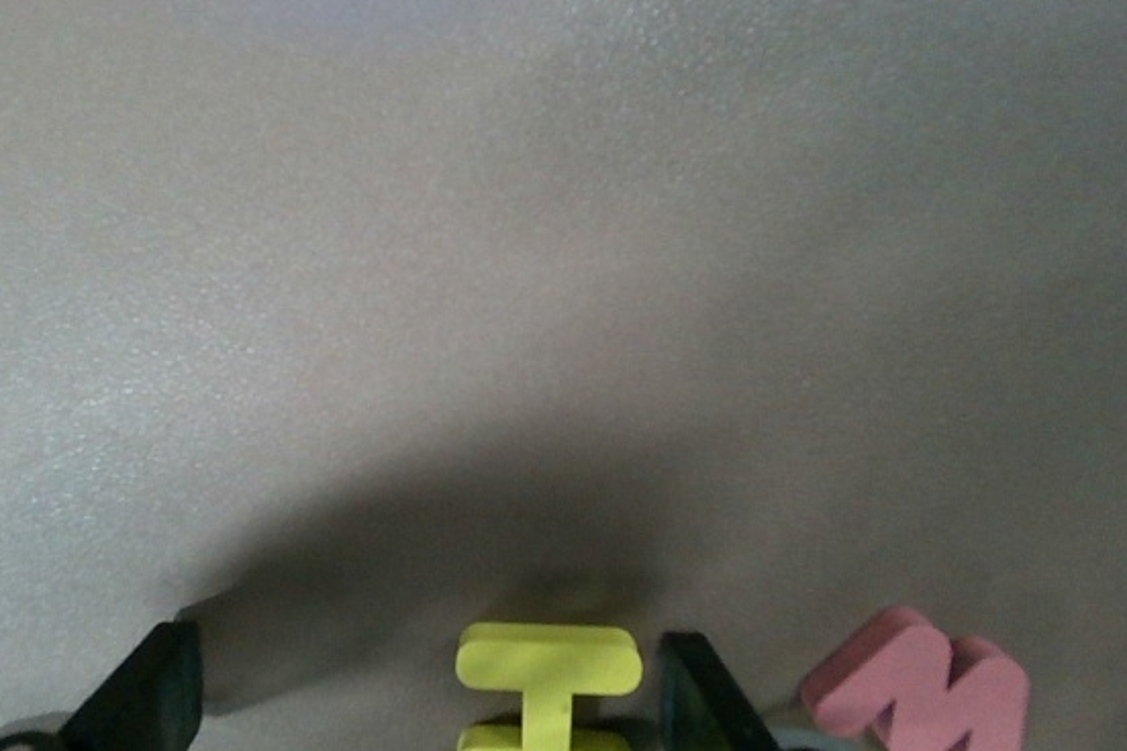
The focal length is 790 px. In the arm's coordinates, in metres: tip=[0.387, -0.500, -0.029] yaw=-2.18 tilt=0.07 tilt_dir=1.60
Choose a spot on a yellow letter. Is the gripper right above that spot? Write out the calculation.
Yellow letter: at (548, 735)
Where the gripper would land: (432, 668)
Error right in the picture ≈ 0.023 m
Error up in the picture ≈ 0.002 m
Picture right, in the arm's axes = (cos(yaw), sin(yaw)) = (cos(-2.18), sin(-2.18)) = (-0.572, -0.820)
Picture up, in the arm's axes = (-sin(yaw), cos(yaw)) = (0.820, -0.572)
Move = error right × picture right + error up × picture up = 0.023 × (-0.572, -0.820) + 0.002 × (0.820, -0.572) = (-0.012, -0.020) m
Target = tip + move = (0.387, -0.500) + (-0.012, -0.020) = (0.375, -0.520) m
Length of the move = √((-0.012)² + (-0.020)²) = 0.023 m
Lined up (within 0.02 m)? 0.023 ≥ 0.02, so no
